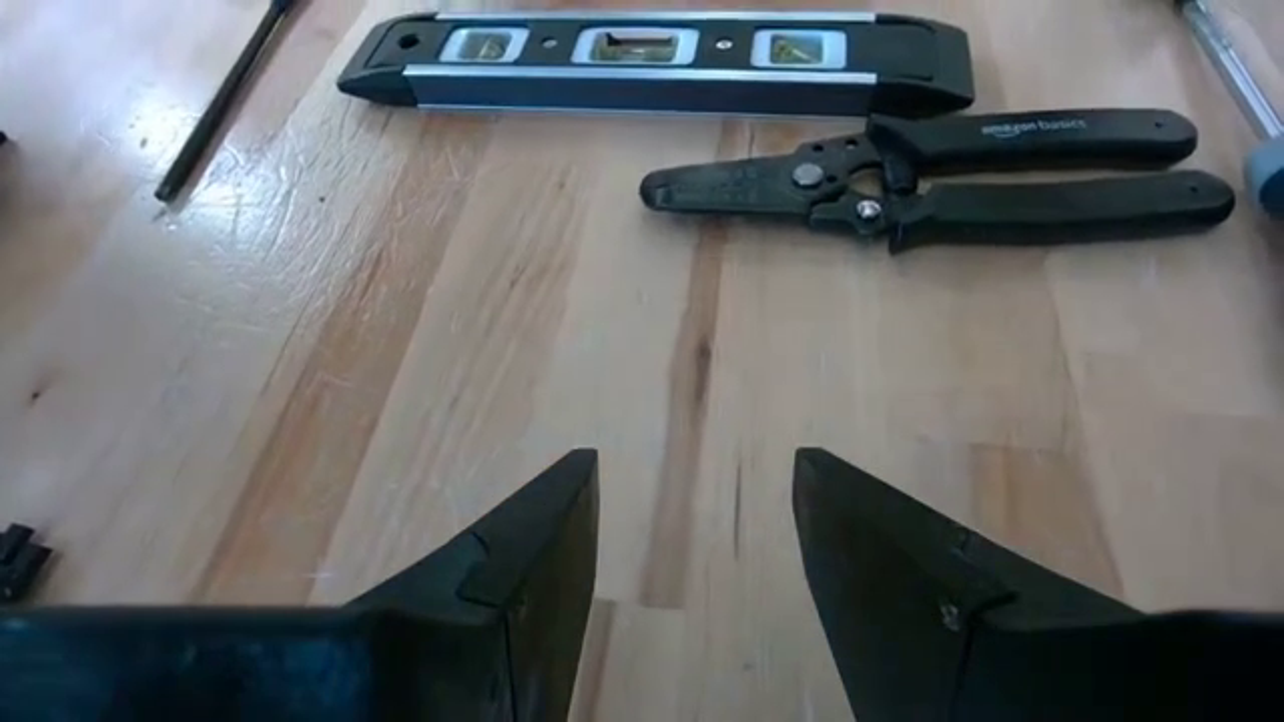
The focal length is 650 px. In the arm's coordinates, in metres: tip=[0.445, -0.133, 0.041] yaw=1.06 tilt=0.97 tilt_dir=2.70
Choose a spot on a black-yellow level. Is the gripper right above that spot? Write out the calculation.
Black-yellow level: pixel (653, 59)
Going straight down, the gripper lands at: (711, 566)
Gap right in the image ≈ -0.010 m
Gap up in the image ≈ 0.174 m
Image right, in the arm's axes = (cos(yaw), sin(yaw)) = (cos(1.06), sin(1.06)) = (0.489, 0.872)
Image up, in the arm's axes = (-sin(yaw), cos(yaw)) = (-0.872, 0.489)
Move = gap right * image right + gap up * image up = -0.010 * (0.489, 0.872) + 0.174 * (-0.872, 0.489) = (-0.157, 0.076) m
New position = tip + move = (0.445, -0.133) + (-0.157, 0.076) = (0.288, -0.057) m
Length of the move = sqrt((-0.157)^2 + 0.076^2) = 0.174 m
Lined up (within 0.02 m)? 0.174 >= 0.02, so no
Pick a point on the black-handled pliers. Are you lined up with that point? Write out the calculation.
Black-handled pliers: pixel (1004, 213)
Going straight down, the gripper lands at: (711, 566)
Gap right in the image ≈ 0.087 m
Gap up in the image ≈ 0.092 m
Image right, in the arm's axes = (cos(yaw), sin(yaw)) = (cos(1.06), sin(1.06)) = (0.489, 0.872)
Image up, in the arm's axes = (-sin(yaw), cos(yaw)) = (-0.872, 0.489)
Move = gap right * image right + gap up * image up = 0.087 * (0.489, 0.872) + 0.092 * (-0.872, 0.489) = (-0.038, 0.121) m
New position = tip + move = (0.445, -0.133) + (-0.038, 0.121) = (0.407, -0.012) m
Length of the move = sqrt((-0.038)^2 + 0.121^2) = 0.127 m
Lined up (within 0.02 m)? 0.127 >= 0.02, so no
